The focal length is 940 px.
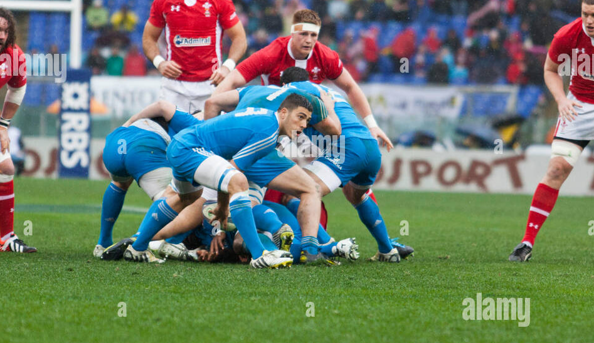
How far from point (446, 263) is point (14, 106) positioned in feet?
11.4

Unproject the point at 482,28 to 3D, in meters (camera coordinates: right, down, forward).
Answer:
(4.05, -3.14, 20.49)

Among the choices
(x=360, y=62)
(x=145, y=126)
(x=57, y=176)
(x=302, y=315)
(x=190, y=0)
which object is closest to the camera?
(x=302, y=315)

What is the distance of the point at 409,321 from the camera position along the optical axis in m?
4.26

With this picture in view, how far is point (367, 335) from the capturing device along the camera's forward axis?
3914 millimetres

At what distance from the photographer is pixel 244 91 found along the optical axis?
7.06 m

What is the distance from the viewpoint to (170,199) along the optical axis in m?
6.56

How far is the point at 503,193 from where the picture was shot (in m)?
16.1

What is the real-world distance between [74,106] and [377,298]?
38.2 feet

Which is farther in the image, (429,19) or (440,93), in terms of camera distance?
(429,19)

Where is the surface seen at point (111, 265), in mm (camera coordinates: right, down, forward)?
(-1217, 619, 6168)

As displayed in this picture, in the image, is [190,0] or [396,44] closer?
[190,0]

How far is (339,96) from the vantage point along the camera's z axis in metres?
7.25

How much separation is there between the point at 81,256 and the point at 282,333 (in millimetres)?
3181

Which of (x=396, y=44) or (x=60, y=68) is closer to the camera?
(x=60, y=68)

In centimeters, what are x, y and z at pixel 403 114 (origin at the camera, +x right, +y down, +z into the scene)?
(190, -102, 1668)

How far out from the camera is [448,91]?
16.7m

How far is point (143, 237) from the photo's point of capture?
21.2ft

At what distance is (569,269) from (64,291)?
3.53m

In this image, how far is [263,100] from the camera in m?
6.67

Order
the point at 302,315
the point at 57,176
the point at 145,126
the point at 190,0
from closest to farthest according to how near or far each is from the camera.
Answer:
the point at 302,315 < the point at 145,126 < the point at 190,0 < the point at 57,176

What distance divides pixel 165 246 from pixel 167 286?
1538 mm

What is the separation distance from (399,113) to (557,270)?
34.0ft
